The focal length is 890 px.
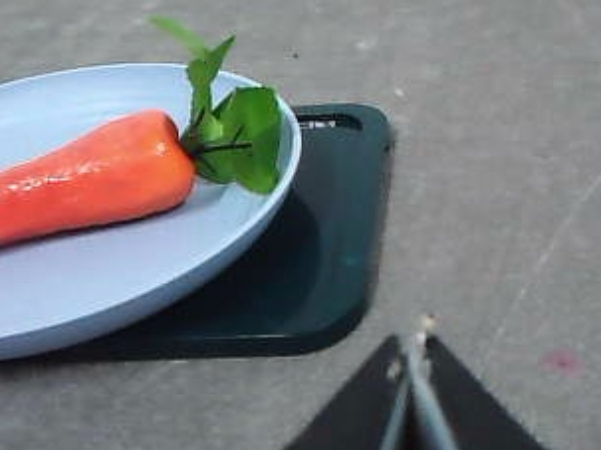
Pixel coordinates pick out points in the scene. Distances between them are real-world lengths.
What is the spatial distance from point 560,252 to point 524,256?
13 mm

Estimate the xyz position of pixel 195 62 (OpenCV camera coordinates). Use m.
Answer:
(-0.042, -0.066, 0.367)

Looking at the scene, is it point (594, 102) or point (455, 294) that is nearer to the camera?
point (455, 294)

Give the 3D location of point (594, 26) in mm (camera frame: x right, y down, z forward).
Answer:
(162, -110, 476)

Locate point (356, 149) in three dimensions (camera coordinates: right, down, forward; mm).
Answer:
(24, -33, 393)

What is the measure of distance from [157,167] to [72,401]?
0.093 metres

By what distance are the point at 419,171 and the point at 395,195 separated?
21 millimetres

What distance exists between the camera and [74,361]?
1.040ft

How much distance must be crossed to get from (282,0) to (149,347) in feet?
1.031

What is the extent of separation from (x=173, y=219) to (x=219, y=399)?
3.79 inches

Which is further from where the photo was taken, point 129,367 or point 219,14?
point 219,14

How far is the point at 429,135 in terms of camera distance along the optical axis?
40.6 cm

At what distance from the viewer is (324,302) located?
0.314m

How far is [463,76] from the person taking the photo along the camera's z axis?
450 millimetres

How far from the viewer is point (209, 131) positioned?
1.176ft

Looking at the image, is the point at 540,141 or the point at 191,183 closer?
the point at 191,183

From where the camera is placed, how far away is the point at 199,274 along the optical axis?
12.06 inches

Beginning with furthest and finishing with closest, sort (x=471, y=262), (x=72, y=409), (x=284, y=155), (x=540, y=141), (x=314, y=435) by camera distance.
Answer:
1. (x=540, y=141)
2. (x=284, y=155)
3. (x=471, y=262)
4. (x=72, y=409)
5. (x=314, y=435)

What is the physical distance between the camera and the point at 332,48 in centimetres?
49.7

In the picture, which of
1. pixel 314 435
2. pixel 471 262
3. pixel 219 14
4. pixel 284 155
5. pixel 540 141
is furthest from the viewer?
pixel 219 14

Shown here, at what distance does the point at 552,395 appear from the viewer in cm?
27.2

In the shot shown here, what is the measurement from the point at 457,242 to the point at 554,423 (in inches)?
3.71

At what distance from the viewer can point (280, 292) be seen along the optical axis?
1.058ft
